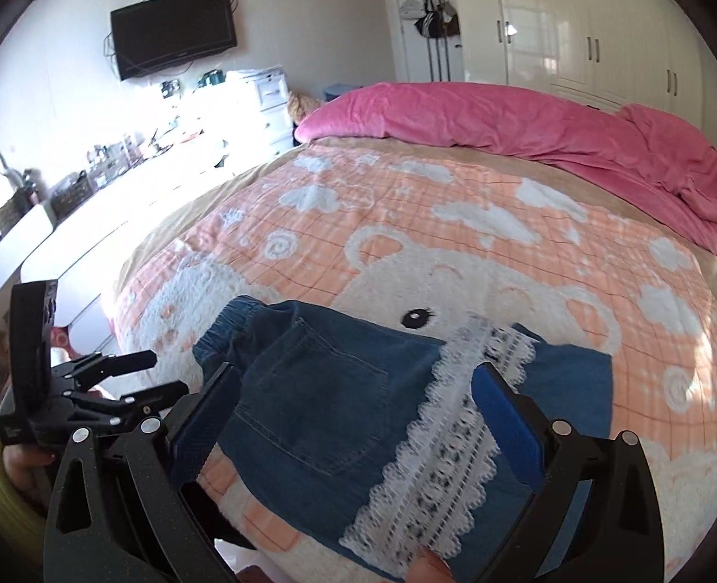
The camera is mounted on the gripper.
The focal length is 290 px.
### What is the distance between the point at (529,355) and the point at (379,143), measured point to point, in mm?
approx 748 mm

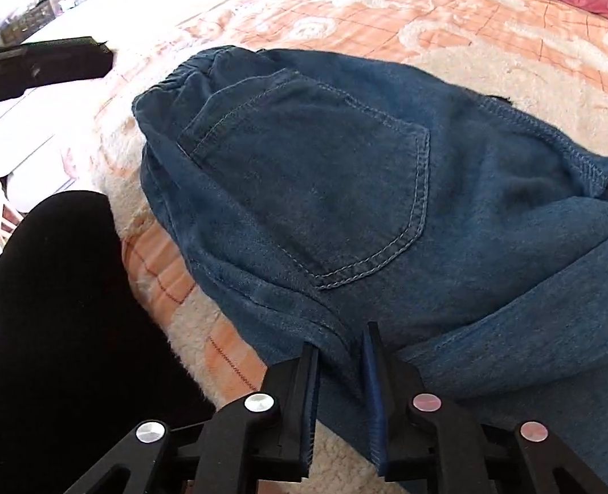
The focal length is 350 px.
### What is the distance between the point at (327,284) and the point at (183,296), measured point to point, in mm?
approx 86 mm

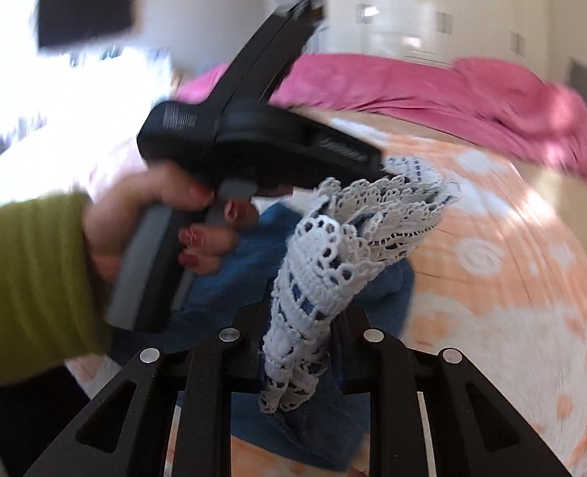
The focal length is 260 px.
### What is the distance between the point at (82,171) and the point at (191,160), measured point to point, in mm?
approx 673 mm

